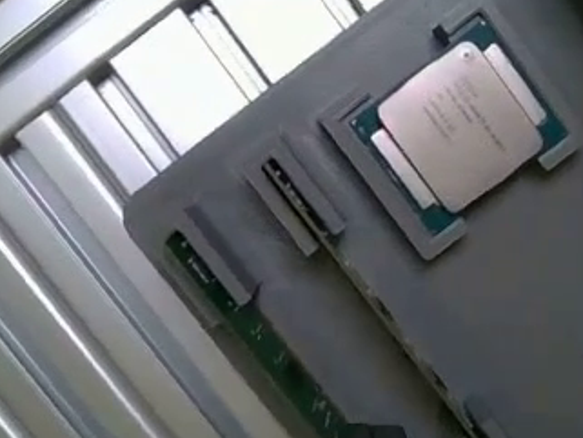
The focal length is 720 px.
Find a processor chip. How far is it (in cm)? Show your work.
Location: (454, 119)
Endpoints: (422, 70), (503, 179)
Apparent size = √((503 − 422)² + (179 − 70)²) = 136 px
True size ≈ 4.3 cm
Distance from the camera = focal length × true size ÷ apparent size = 720 × 4.3 ÷ 136 = 22.8 cm
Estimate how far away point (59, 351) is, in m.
0.253
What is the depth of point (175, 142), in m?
0.245
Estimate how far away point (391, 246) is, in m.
0.241
